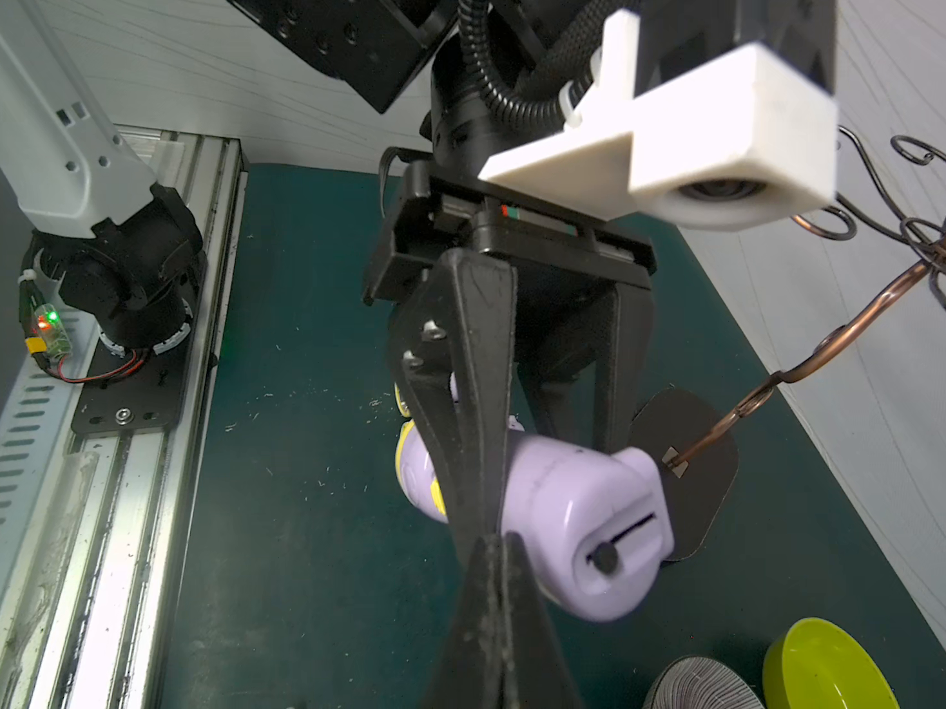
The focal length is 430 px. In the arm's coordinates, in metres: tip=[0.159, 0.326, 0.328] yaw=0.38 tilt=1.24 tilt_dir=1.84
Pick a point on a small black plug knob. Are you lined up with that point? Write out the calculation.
Small black plug knob: pixel (602, 557)
Going straight down, the gripper lands at: (362, 692)
Offset right in the picture ≈ 0.025 m
Offset up in the picture ≈ 0.002 m
Picture right, in the arm's axes = (cos(yaw), sin(yaw)) = (cos(0.38), sin(0.38)) = (0.929, 0.371)
Picture up, in the arm's axes = (-sin(yaw), cos(yaw)) = (-0.371, 0.929)
Move = offset right × picture right + offset up × picture up = 0.025 × (0.929, 0.371) + 0.002 × (-0.371, 0.929) = (0.022, 0.011) m
Goal = tip + move = (0.159, 0.326) + (0.022, 0.011) = (0.181, 0.337) m
Length of the move = √(0.022² + 0.011²) = 0.025 m
Lined up (within 0.02 m)? 0.025 ≥ 0.02, so no
